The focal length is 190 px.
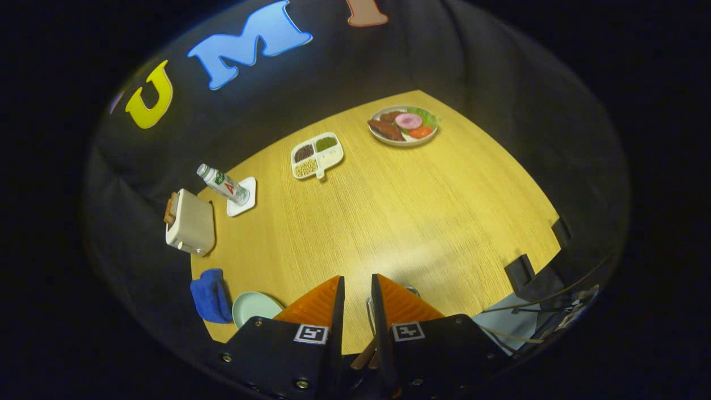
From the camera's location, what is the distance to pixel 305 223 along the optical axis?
411mm

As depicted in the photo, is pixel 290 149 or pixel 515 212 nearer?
pixel 515 212

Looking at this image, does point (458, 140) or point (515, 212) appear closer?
point (515, 212)

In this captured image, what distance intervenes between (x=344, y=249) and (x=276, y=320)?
288mm

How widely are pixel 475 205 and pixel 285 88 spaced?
2.130 ft

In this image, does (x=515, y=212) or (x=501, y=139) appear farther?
(x=501, y=139)

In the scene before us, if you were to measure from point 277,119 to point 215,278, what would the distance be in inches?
24.47

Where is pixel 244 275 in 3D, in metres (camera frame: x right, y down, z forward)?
(-0.288, 0.218, 0.378)

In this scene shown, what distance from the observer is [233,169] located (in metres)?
0.688

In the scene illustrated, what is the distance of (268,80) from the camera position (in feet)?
1.372

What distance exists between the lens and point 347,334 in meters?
0.246

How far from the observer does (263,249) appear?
0.406 m

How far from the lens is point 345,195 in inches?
16.62

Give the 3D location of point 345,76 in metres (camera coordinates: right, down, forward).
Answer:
(-0.037, -0.482, 0.498)

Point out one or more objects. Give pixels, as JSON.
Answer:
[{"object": "wooden handle", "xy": [362, 354]}]

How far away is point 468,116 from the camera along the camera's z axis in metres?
0.452

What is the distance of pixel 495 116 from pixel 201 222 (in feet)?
3.071

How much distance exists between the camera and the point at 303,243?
0.382 meters
